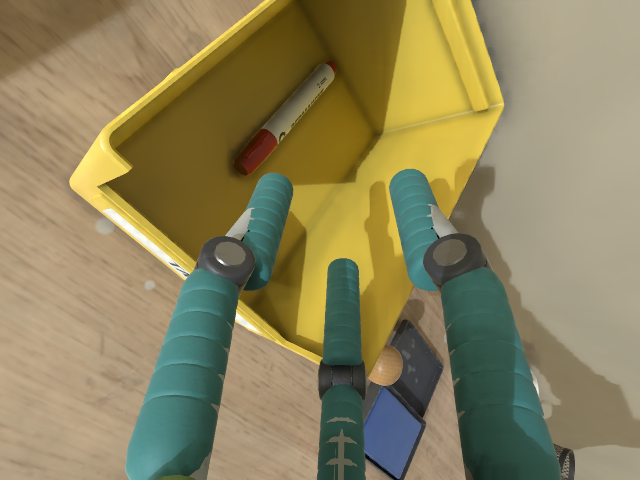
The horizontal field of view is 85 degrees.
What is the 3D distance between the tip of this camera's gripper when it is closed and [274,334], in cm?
9.7

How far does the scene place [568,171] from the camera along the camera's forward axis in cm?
30.0

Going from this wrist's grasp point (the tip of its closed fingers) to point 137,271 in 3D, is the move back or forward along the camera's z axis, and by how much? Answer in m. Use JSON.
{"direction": "forward", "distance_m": 0.086}

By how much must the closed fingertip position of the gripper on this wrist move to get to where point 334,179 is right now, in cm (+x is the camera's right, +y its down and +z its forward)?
(0.5, -5.3, 18.7)

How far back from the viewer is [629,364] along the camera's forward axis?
0.45 m

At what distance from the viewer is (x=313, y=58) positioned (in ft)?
0.97

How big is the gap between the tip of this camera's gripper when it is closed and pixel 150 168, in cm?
14.7

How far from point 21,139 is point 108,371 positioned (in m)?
0.14

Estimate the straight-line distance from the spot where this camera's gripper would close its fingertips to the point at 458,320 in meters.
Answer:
0.07

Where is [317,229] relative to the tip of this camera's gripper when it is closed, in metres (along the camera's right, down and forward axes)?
(-0.010, -0.007, 0.160)

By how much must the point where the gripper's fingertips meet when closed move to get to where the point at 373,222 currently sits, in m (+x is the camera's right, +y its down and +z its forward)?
(0.031, -0.011, 0.123)

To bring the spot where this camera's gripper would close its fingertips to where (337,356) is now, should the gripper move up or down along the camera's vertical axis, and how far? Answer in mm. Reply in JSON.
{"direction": "down", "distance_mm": 41}

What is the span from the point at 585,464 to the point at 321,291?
3.169 ft

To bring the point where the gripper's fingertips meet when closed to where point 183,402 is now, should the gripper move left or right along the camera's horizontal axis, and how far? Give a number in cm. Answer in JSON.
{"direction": "left", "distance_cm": 3.2}

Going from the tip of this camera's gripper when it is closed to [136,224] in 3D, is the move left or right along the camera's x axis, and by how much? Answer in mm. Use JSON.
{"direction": "left", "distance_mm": 90}

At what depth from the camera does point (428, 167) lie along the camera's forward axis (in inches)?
10.33

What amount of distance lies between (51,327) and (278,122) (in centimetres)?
18.9

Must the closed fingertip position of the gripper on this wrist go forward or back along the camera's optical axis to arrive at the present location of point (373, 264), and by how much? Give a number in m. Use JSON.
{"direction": "forward", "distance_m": 0.092}

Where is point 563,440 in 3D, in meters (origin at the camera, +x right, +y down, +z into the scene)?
(0.535, 0.441, 0.765)

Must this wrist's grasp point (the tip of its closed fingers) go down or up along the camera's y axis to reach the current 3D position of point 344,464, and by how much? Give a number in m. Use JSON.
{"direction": "down", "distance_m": 0.064}
